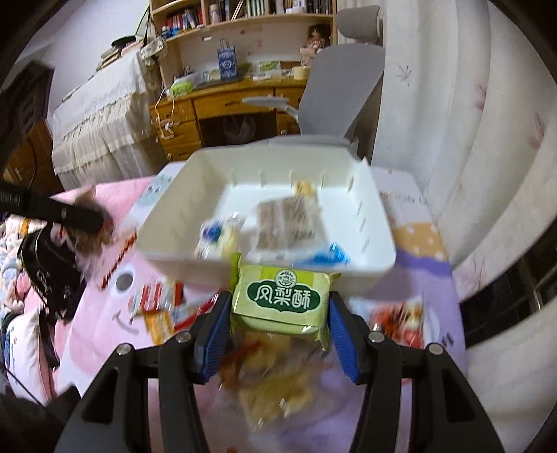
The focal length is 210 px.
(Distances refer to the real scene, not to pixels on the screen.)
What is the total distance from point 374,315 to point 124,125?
5.289 feet

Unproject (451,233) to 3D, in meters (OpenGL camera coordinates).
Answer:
(0.292, 0.010, -0.275)

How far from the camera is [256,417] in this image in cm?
15.2

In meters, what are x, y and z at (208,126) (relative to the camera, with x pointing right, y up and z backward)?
(-0.484, 0.765, -1.239)

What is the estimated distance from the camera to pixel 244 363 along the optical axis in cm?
19.3

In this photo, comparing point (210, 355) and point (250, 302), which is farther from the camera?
point (250, 302)

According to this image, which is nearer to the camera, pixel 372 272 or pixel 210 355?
pixel 210 355

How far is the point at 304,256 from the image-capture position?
0.916 feet

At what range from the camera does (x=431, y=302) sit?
24.2 centimetres

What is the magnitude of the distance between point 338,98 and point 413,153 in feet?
1.222

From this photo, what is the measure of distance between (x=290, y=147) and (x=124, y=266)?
37.2 centimetres

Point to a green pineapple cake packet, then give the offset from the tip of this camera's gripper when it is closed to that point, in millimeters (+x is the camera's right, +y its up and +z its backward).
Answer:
(282, 300), offset (0, 5, 22)

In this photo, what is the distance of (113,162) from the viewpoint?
3.926ft

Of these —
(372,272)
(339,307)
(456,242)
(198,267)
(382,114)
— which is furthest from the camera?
(382,114)

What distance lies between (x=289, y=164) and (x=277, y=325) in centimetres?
32.7

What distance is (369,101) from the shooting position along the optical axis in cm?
49.9

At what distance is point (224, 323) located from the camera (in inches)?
3.73

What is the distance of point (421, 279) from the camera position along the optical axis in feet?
0.872
